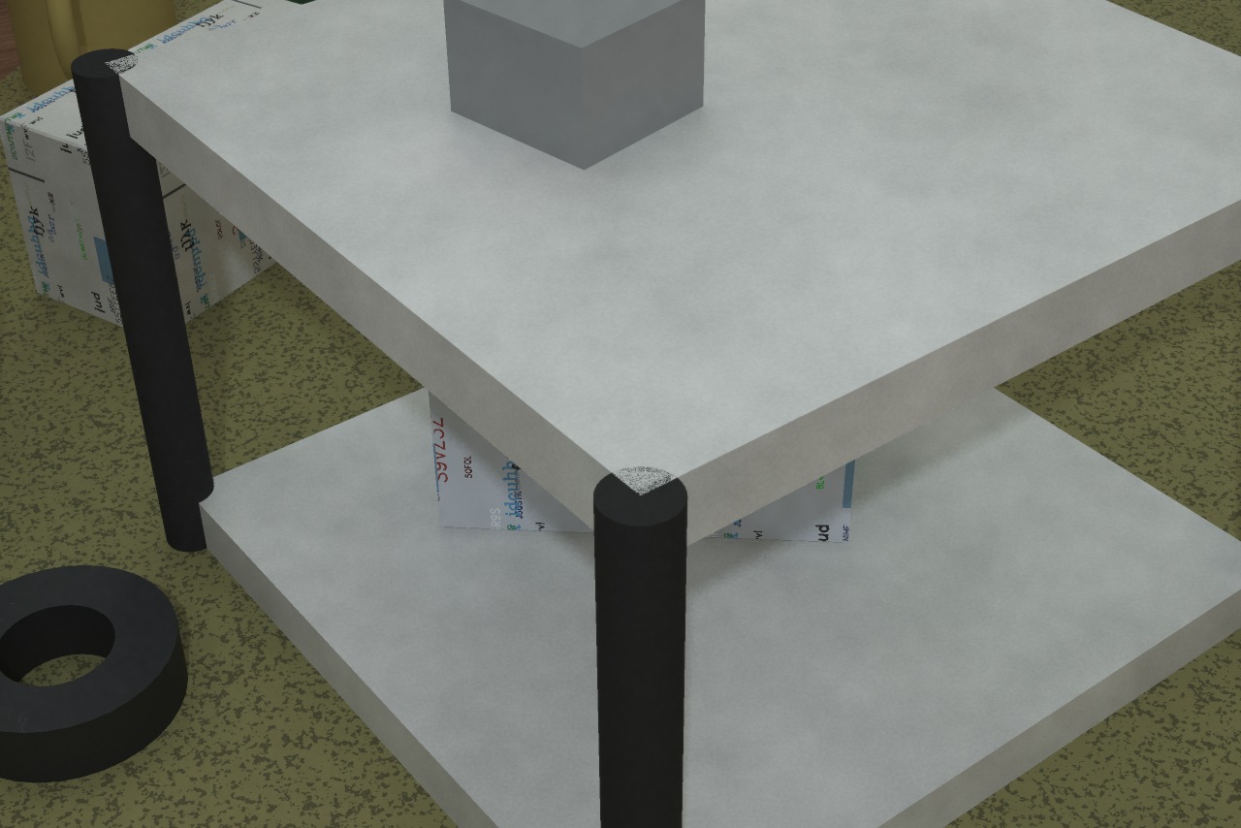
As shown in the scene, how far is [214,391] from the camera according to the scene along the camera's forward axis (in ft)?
2.08

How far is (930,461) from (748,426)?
232 millimetres

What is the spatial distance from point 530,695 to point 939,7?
21.6cm

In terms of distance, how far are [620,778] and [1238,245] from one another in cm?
19.0

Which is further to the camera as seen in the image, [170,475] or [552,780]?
[170,475]

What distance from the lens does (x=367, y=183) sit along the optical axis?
1.394ft

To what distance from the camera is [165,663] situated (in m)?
0.50

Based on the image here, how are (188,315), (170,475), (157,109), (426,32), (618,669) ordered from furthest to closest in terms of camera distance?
(188,315) → (170,475) → (426,32) → (157,109) → (618,669)

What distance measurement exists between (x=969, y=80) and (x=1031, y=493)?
0.15 m

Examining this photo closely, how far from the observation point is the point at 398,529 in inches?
21.46

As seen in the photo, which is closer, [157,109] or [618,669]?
[618,669]

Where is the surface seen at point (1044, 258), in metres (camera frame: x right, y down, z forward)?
(0.091, -0.033, 0.396)

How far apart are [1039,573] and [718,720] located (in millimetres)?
110

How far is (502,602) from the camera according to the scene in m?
0.52

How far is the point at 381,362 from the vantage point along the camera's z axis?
646mm

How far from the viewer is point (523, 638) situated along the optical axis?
0.51 m

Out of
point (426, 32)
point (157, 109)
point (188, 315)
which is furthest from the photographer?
point (188, 315)

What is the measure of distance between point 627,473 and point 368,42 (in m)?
0.20

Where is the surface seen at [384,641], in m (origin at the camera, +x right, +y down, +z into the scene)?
(-0.065, 0.063, 0.507)

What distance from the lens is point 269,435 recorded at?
2.009 feet

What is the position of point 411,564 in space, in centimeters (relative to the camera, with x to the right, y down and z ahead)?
(-6.0, 4.4, 53.2)

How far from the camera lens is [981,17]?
1.623ft
